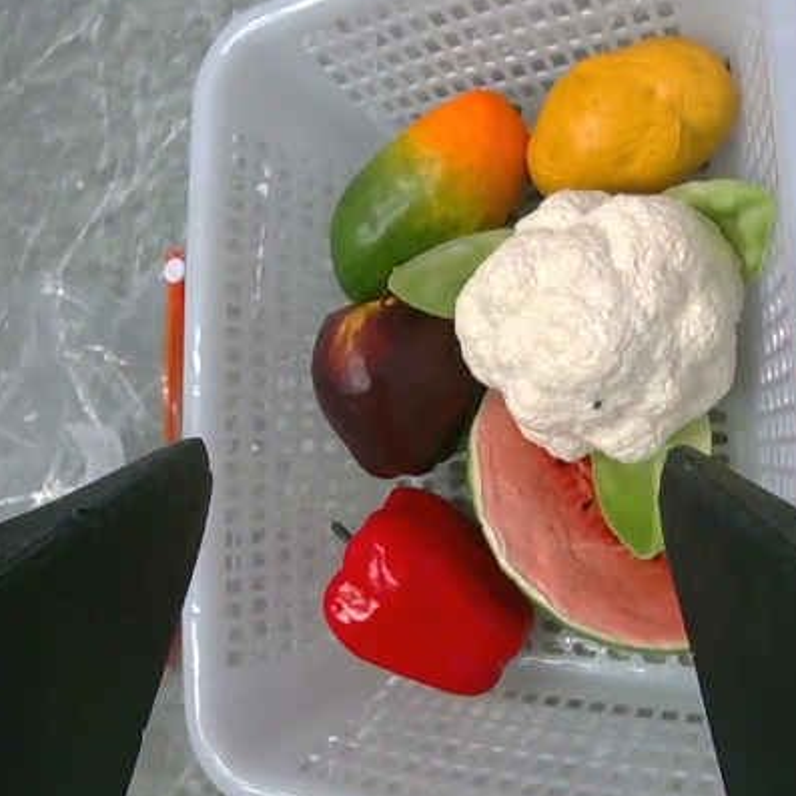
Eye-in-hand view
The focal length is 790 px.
> how far from the white basket at [590, 746] are the gripper tips right now
Reply in plain English.
I'd put it at 22.2 cm.
> The gripper needs to line up with the cauliflower at [598, 317]; what side-to-side move does that take? Reply in plain English.
I'd say 5.5 cm to the right.
> What is the depth value of the cauliflower at [598, 317]? Reply in plain English.
It's about 28.2 cm away.
